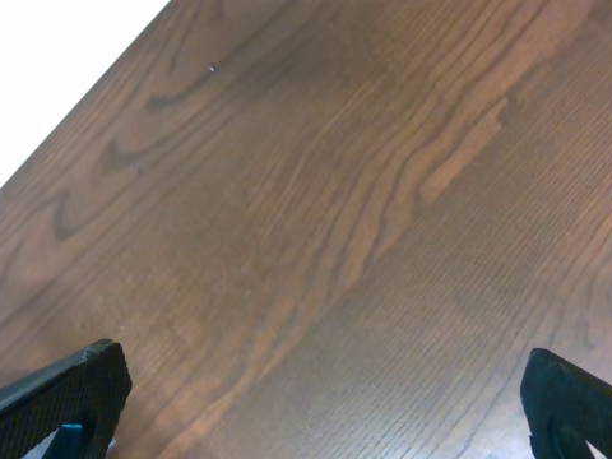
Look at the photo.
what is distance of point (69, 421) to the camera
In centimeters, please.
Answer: 8.0cm
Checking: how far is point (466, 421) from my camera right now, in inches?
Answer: 13.7in
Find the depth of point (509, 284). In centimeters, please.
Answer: 35.3cm
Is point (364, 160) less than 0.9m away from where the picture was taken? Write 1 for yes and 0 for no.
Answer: 1
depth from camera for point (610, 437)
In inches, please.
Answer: 2.5in
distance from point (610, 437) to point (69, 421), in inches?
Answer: 3.7in
